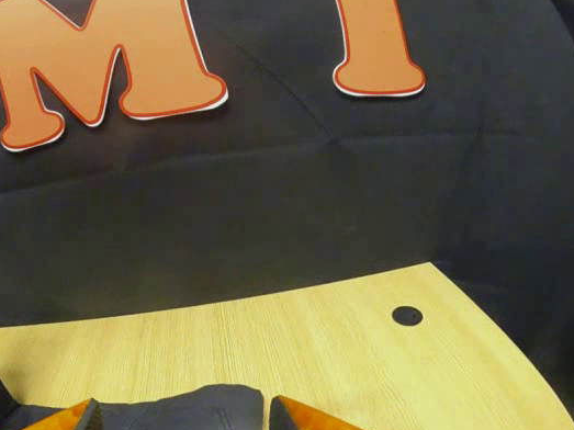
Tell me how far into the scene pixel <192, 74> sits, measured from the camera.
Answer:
The depth is 44.4cm.
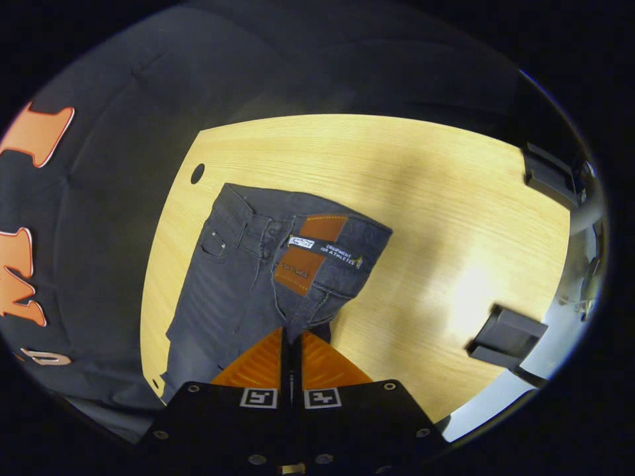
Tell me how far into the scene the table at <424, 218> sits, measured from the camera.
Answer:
The depth is 18.1cm.
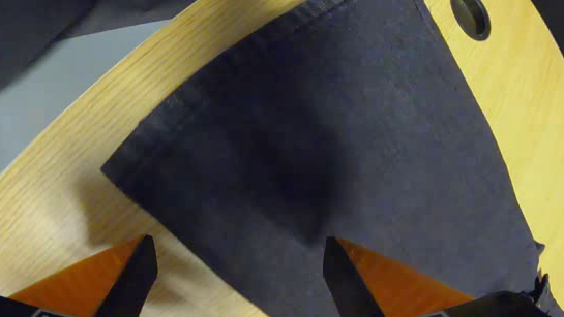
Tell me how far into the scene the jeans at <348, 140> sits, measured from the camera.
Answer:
The depth is 19.7cm.
